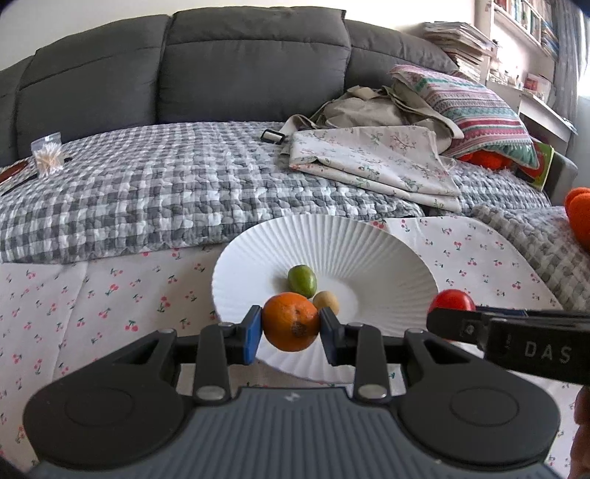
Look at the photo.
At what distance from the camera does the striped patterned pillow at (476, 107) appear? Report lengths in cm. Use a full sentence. Measured from the camera, the striped patterned pillow at (476, 107) is 50.3 cm away.
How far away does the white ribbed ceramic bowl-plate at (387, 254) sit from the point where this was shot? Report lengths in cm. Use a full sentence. Seen from the camera, the white ribbed ceramic bowl-plate at (387, 254) lies at a depth of 29.9 cm.
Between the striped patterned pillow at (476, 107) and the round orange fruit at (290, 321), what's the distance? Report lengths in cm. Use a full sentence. Going straight from the striped patterned pillow at (476, 107) to the round orange fruit at (290, 321) covers 70.7 cm.
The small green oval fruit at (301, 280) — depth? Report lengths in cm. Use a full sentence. The small green oval fruit at (301, 280) sits 26.6 cm from the camera.
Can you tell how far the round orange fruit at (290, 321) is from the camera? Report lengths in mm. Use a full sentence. The depth of the round orange fruit at (290, 321) is 134 mm.
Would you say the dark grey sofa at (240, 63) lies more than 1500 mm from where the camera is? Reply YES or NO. NO
